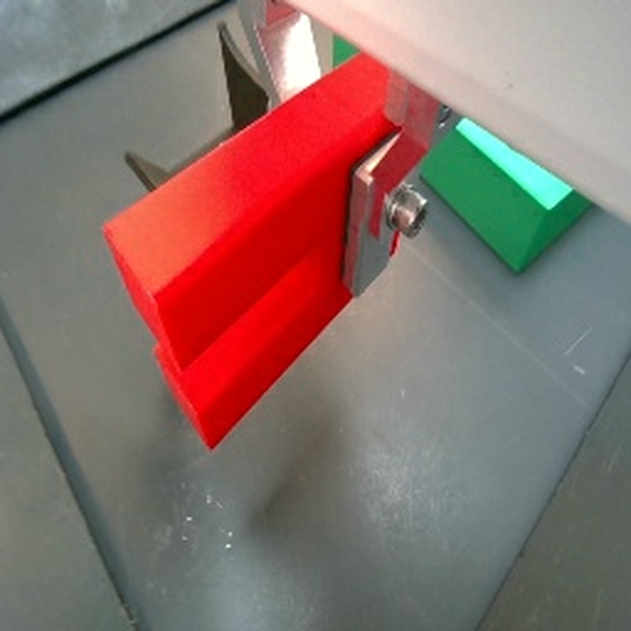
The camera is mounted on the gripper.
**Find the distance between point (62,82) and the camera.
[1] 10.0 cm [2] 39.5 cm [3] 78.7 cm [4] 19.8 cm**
2

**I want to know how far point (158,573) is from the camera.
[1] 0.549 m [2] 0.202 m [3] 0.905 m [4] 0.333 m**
2

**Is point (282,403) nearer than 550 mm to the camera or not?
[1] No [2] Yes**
2

